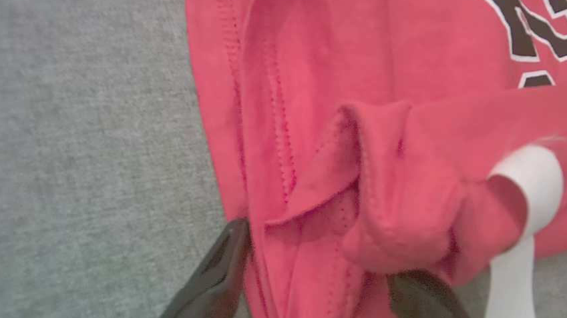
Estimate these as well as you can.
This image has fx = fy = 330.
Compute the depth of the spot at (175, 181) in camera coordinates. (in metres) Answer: 0.096 m from the camera.
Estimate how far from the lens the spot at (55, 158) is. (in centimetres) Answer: Its depth is about 9.1 cm.
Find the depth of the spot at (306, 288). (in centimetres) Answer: Roughly 8.6 cm.
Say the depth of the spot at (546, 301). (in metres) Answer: About 0.116 m from the camera.
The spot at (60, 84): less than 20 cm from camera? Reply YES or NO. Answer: YES
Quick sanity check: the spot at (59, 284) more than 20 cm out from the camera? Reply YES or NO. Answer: NO
